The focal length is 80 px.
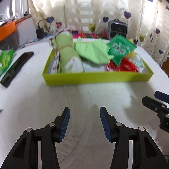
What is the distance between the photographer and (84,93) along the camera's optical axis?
15.7cm

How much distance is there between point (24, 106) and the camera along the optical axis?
127mm

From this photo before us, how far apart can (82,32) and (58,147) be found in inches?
22.76

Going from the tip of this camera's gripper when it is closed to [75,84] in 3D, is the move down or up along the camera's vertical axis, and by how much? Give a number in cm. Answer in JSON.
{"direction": "up", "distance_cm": 4.2}

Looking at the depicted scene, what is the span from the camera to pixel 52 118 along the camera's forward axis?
12.1cm

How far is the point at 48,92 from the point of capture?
15.4 cm

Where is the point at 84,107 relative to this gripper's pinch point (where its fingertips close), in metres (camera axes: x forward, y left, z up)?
(0.009, 0.001, 0.000)

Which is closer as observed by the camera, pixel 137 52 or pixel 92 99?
pixel 92 99

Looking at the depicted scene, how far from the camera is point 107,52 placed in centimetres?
18.7

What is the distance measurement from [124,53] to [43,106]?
210 mm

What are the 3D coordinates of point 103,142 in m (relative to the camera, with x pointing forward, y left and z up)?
(0.099, -0.030, -0.090)

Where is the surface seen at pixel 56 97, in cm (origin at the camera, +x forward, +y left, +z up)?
(14.7, 5.4, -2.5)

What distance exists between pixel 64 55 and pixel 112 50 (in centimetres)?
12.4

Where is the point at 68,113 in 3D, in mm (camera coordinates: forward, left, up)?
(107, 22, -41)

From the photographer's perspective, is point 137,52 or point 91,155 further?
point 137,52

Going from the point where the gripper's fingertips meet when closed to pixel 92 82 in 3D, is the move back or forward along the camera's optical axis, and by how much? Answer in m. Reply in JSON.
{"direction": "forward", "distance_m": 0.038}

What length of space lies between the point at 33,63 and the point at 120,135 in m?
0.275

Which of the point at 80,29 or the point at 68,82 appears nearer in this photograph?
the point at 68,82

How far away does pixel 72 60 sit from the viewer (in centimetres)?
14.3

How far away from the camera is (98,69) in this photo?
0.624 ft

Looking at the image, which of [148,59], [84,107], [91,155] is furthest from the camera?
[148,59]

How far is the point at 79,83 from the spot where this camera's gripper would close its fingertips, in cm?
5.6

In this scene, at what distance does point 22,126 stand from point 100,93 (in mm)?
172

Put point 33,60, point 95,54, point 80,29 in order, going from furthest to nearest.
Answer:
point 80,29, point 33,60, point 95,54

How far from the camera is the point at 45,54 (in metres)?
0.249

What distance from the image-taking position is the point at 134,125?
0.113 metres

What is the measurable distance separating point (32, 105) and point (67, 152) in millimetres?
109
